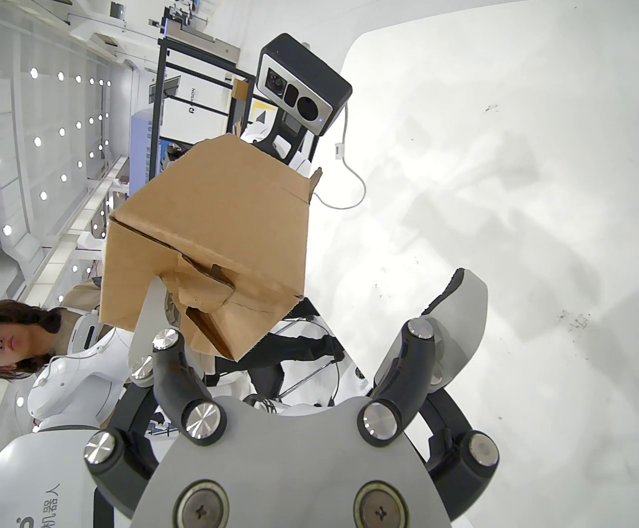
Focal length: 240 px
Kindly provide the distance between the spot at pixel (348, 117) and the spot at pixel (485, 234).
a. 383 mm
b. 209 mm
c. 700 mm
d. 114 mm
a. 383 mm

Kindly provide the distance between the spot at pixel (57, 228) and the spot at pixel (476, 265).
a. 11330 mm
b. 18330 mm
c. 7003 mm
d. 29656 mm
c. 7003 mm

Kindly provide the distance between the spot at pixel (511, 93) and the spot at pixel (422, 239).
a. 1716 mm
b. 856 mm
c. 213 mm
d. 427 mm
c. 213 mm

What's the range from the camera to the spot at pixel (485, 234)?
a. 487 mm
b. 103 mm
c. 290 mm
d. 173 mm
c. 290 mm

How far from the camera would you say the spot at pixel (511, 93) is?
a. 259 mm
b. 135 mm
a. 259 mm

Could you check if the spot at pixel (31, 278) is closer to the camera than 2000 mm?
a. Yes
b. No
b. No

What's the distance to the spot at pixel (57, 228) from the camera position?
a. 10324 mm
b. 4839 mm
b. 4839 mm

